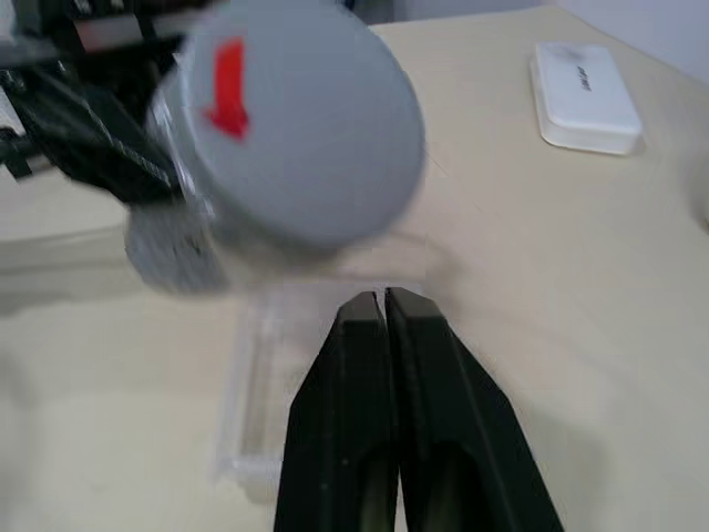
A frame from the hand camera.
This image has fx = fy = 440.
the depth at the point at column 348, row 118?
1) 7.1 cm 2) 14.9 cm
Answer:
1
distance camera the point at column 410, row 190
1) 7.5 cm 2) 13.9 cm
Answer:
1
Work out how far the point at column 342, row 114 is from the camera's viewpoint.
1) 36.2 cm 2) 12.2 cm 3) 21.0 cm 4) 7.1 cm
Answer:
4
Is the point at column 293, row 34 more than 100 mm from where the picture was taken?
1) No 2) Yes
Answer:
1
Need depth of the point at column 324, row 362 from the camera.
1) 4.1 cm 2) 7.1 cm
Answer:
2
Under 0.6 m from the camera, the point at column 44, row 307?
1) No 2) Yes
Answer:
2
